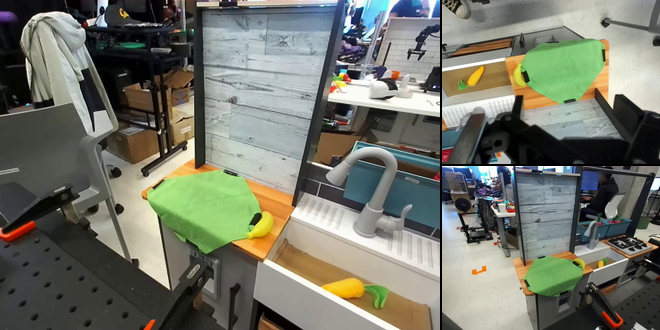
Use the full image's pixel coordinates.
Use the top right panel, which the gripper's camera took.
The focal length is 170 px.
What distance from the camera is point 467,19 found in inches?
42.24

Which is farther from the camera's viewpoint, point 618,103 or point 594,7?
point 594,7

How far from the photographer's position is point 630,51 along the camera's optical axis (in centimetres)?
140.5

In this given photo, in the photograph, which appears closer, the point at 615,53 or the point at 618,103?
the point at 618,103

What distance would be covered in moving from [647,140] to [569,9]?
3.888 ft

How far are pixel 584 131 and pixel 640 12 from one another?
1.092m

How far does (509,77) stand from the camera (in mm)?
745

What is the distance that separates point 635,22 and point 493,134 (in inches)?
56.80

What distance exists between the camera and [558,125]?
2.097ft

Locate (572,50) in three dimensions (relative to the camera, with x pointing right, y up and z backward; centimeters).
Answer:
(8.3, 12.1, -65.3)

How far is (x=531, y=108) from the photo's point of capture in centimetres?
73.5

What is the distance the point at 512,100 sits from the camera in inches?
27.44

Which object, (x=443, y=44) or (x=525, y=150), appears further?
(x=443, y=44)

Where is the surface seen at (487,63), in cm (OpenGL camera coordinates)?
(-25.6, 7.6, -65.7)

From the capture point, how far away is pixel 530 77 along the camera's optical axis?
0.664 meters

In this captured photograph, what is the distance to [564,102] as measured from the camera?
2.449ft

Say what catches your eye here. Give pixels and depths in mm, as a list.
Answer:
- wooden counter (537, 99): 715 mm
- banana (517, 75): 638 mm
- smooth green cloth (564, 68): 675 mm

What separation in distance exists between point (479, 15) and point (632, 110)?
1170mm
